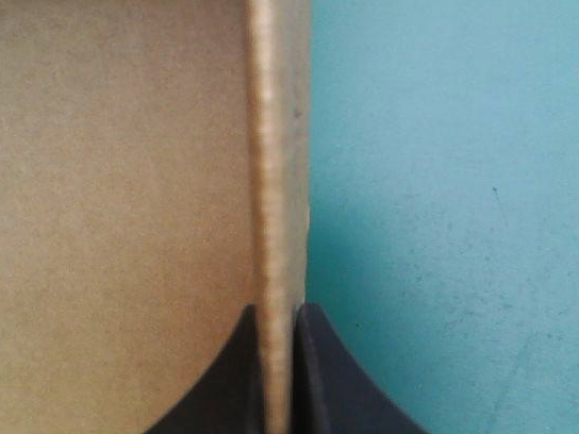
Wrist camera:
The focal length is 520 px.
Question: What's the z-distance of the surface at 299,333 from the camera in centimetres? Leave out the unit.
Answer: 10

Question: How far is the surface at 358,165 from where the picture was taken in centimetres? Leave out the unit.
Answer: 35

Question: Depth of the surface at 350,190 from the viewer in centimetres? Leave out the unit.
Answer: 35

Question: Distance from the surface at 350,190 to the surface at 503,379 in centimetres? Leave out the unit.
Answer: 14

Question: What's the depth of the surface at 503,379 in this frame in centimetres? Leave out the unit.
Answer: 31

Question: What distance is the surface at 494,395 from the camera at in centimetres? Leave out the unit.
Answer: 31

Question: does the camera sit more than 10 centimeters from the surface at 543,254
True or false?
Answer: True.

